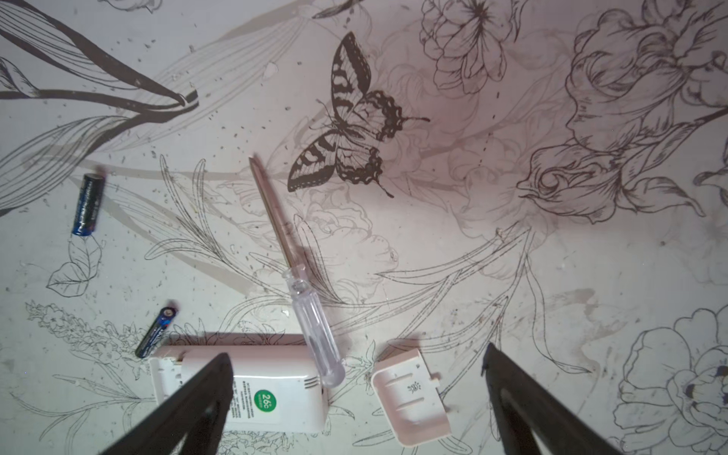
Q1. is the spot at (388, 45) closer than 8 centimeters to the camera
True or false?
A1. False

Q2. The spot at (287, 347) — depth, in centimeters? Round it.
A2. 18

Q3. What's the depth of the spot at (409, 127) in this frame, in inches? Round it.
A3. 6

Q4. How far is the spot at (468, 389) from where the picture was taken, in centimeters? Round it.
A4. 17

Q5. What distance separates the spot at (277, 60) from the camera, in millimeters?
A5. 150

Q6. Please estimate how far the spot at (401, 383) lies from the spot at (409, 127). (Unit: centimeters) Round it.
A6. 15

